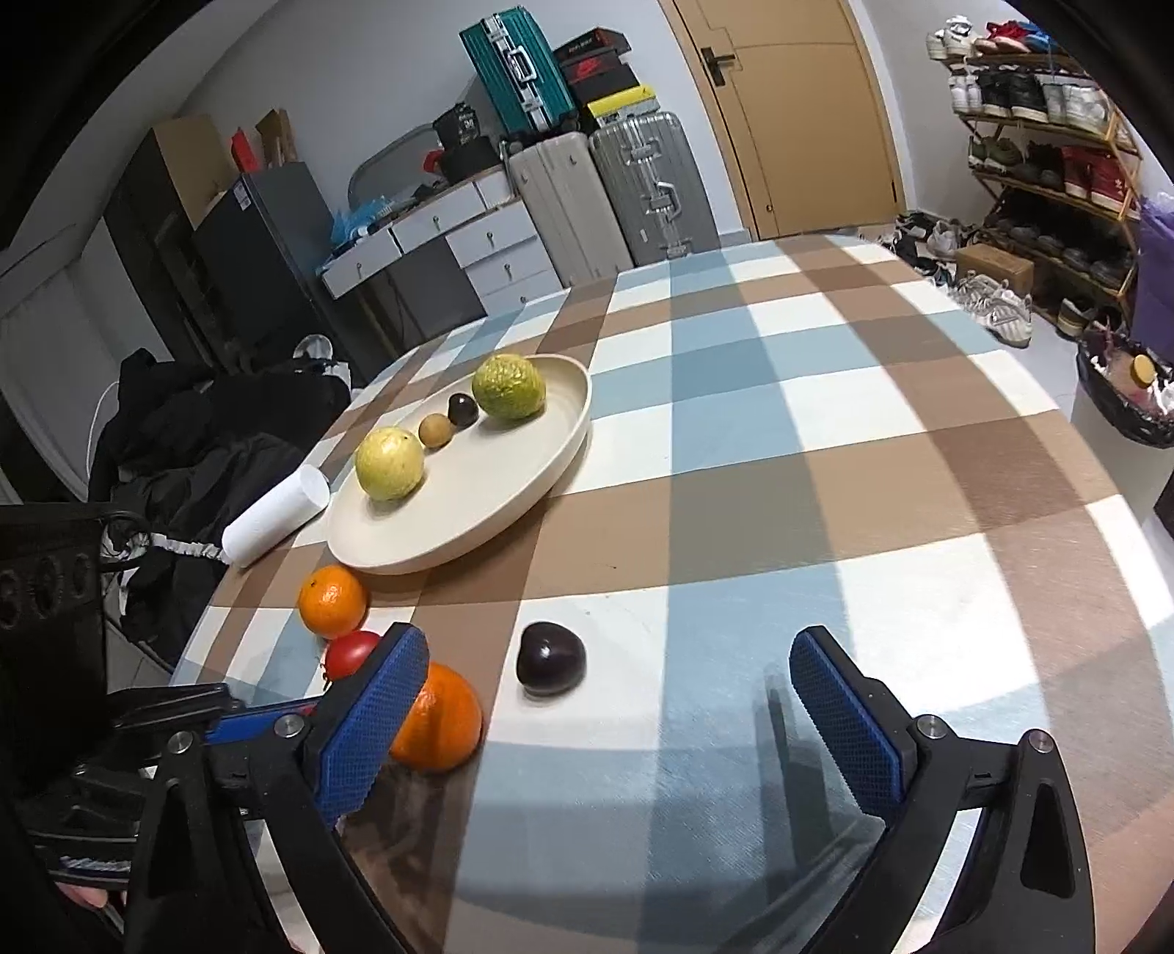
the green citrus at pixel 508,386 breadth (cm) = 4.7
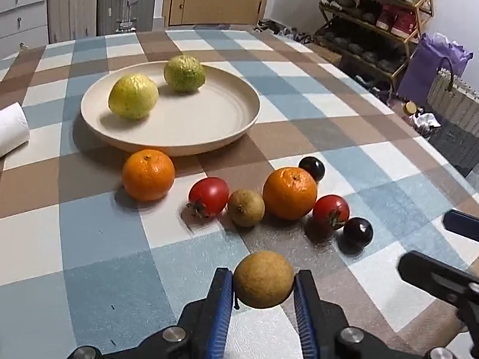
the brown round fruit at pixel 264,280 breadth (cm) = 2.5
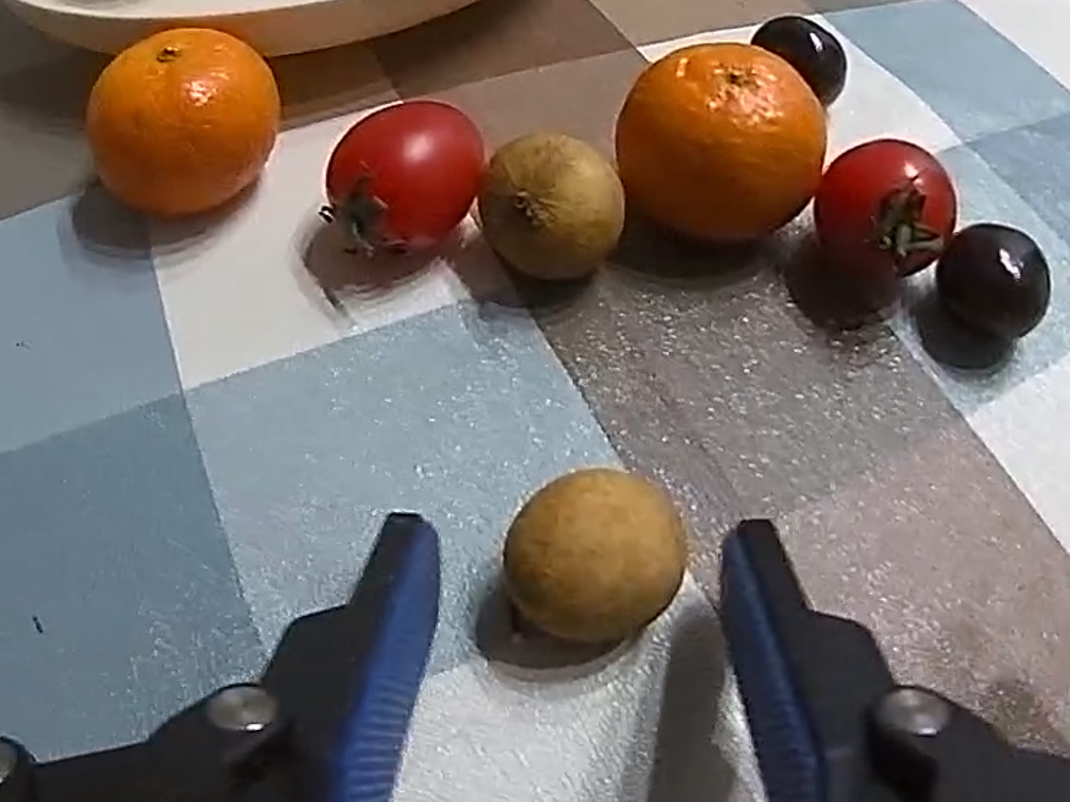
the small tan round fruit at pixel 596,557 breadth (cm) = 2.5
